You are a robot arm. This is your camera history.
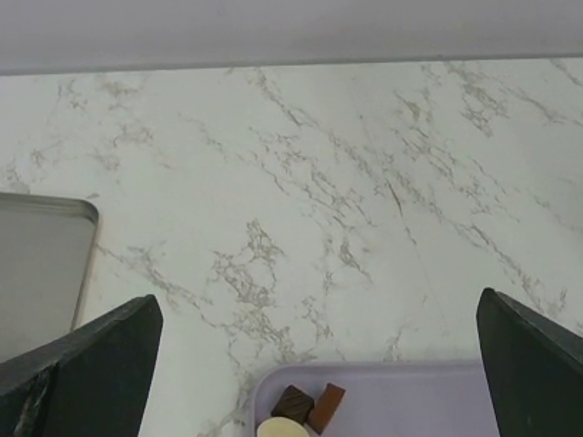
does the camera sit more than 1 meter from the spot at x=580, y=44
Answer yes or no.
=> No
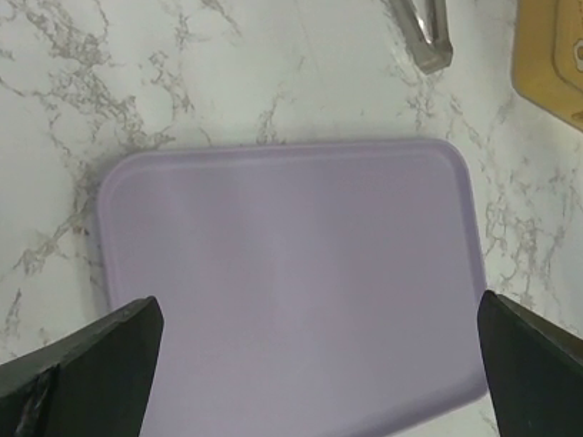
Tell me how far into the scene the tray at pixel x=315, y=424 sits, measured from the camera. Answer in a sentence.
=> Looking through the camera, the tray at pixel x=315, y=424 is about 0.386 meters away.
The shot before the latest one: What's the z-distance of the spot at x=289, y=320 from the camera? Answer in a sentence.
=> Seen from the camera, the spot at x=289, y=320 lies at a depth of 0.484 meters.
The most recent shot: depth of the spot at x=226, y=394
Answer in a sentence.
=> The spot at x=226, y=394 has a depth from the camera of 0.359 meters.
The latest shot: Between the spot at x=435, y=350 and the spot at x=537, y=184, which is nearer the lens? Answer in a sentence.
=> Comparing the spot at x=537, y=184 with the spot at x=435, y=350, the nearer to the camera is the spot at x=435, y=350.
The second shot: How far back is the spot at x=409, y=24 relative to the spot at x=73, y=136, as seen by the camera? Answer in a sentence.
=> Relative to the camera, the spot at x=409, y=24 is deeper than the spot at x=73, y=136 by 0.130 meters.
